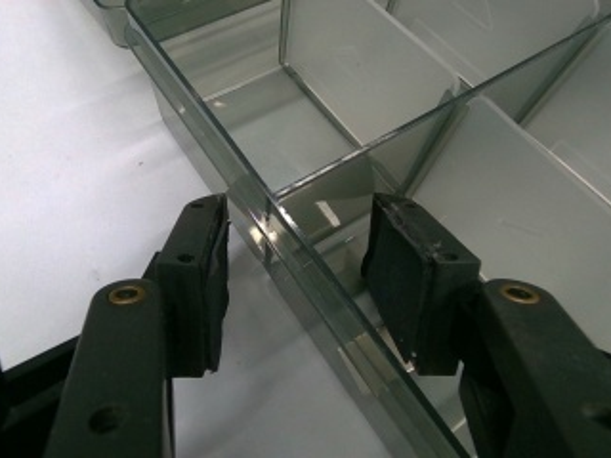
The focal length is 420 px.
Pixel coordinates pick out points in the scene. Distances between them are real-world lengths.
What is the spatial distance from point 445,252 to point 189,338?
45 millimetres

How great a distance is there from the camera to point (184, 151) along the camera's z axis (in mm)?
125

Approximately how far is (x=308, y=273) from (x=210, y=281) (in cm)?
1.8

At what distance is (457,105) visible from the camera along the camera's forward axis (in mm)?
88

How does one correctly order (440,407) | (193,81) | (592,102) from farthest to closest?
(193,81) > (592,102) > (440,407)

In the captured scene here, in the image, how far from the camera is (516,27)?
4.84 inches

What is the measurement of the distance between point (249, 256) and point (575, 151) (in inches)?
3.95

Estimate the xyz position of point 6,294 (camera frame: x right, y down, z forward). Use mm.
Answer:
(-78, 17, 101)

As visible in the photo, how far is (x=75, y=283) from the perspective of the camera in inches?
4.13

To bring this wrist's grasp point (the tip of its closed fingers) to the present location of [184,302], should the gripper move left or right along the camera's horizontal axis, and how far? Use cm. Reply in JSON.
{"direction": "left", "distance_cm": 2.1}

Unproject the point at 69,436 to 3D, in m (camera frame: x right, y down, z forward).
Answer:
(-0.023, 0.021, 0.039)

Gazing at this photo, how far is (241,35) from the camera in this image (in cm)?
14.6

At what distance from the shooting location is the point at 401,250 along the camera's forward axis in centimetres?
7.6

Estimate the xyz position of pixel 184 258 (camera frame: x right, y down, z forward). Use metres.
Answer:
(-0.021, 0.005, 0.069)

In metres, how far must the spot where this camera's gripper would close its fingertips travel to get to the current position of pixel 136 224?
0.049

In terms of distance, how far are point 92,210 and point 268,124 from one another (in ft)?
0.197

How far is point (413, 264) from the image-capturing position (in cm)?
7.2

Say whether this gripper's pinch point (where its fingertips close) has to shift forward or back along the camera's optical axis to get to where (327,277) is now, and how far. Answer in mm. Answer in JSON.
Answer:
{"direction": "back", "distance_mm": 46}

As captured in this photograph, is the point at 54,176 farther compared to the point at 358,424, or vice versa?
the point at 54,176

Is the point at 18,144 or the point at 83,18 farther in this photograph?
the point at 83,18

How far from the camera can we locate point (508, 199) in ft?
0.304

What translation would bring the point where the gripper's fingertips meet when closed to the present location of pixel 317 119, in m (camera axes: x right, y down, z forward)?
(0.003, -0.038, 0.025)

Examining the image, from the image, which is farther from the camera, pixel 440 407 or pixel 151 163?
pixel 151 163

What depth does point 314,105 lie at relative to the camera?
5.47 inches

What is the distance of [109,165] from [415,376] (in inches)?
4.10

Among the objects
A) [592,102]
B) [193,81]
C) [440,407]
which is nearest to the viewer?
[440,407]
